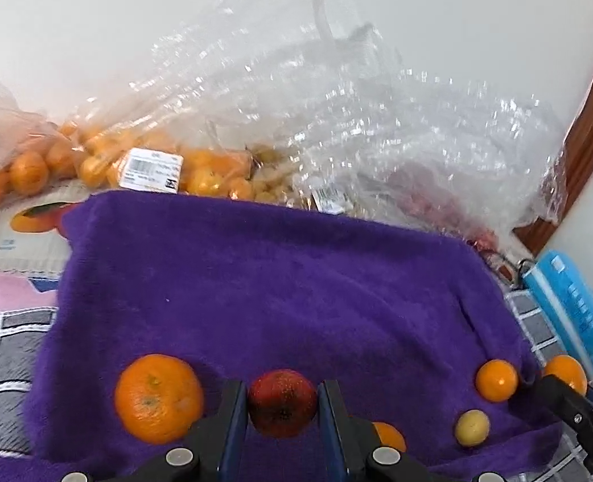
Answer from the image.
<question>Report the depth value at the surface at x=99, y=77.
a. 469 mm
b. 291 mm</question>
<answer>b.</answer>
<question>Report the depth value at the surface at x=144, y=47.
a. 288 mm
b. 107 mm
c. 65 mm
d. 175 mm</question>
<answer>a.</answer>
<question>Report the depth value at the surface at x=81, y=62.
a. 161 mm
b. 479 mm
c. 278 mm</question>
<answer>c.</answer>
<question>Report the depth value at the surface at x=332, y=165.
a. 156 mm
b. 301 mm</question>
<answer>b.</answer>
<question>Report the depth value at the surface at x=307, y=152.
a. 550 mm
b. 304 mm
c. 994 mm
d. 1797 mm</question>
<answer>b.</answer>
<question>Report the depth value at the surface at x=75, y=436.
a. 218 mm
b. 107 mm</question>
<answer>b.</answer>
